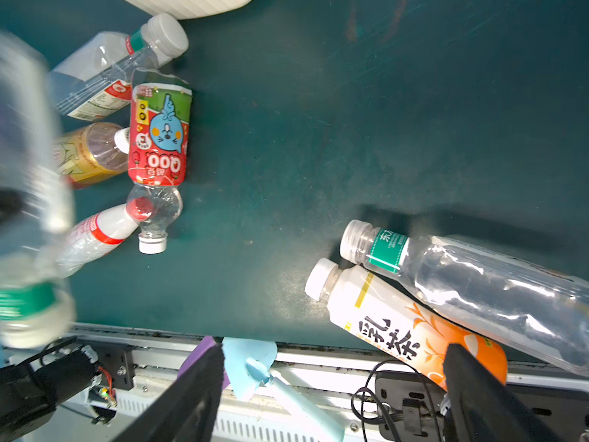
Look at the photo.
Is the orange-and-white bottle at (389, 318) rightward of where the gripper currently is? Write 1 for yes and 0 for no.
Answer: 1
if the hand moves 200 mm straight ahead, does it still fall short of the orange-and-white bottle at (389, 318)
Write 1 for yes and 0 for no.
Answer: 0
